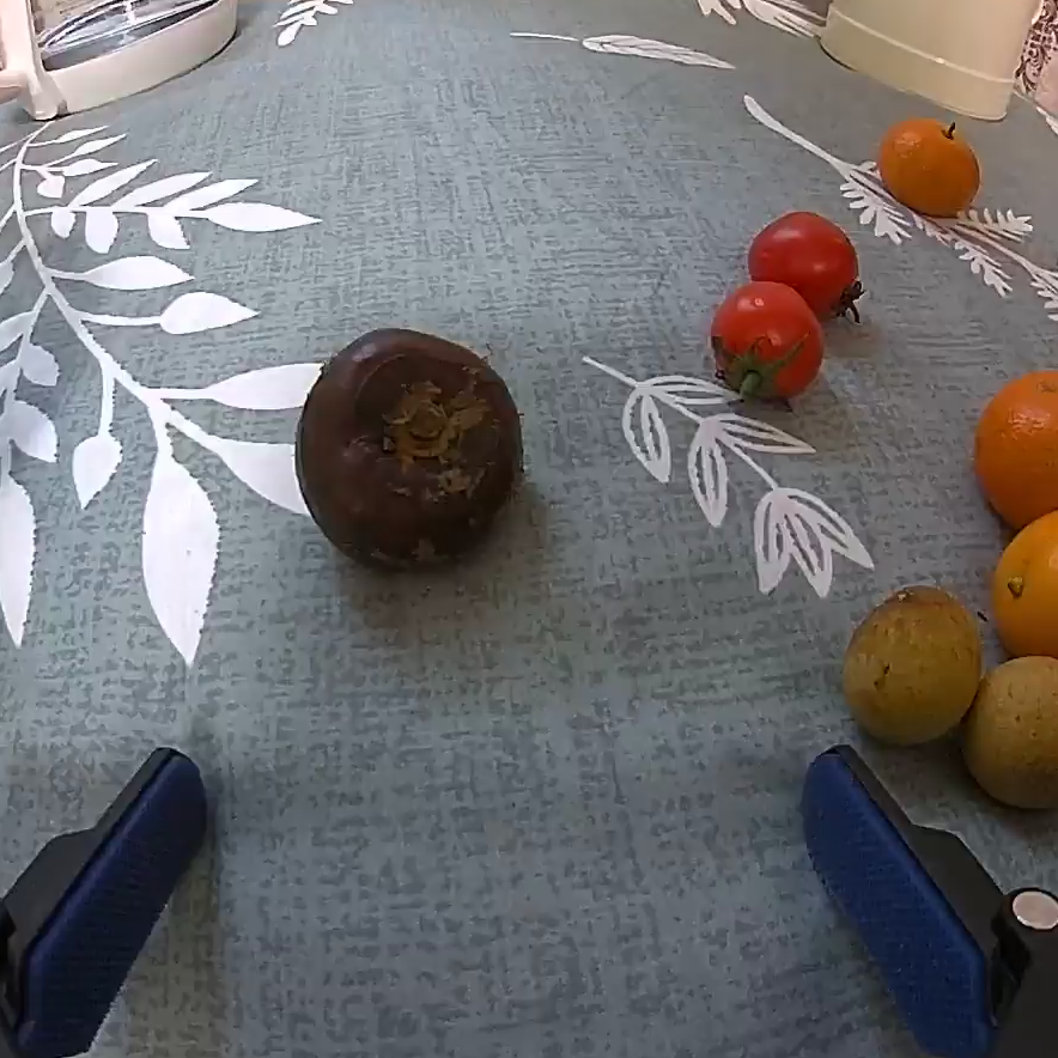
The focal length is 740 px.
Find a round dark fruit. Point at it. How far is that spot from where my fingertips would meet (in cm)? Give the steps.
Where the fingertips would meet: at (496, 742), depth ≈ 13.1 cm
Round dark fruit: at (408, 427), depth ≈ 12.3 cm
Forward = object depth - fingertip depth = 12.3 - 13.1 = -0.8 cm
Right of the fingertips ≈ -1.5 cm
Down from the fingertips ≈ -5.6 cm
Distance = √(forward² + right² + down²) = √((-0.8)² + (-1.5)² + (-5.6)²) = 5.9 cm
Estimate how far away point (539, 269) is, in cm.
18.8
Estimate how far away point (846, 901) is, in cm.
8.7
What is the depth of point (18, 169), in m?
0.25
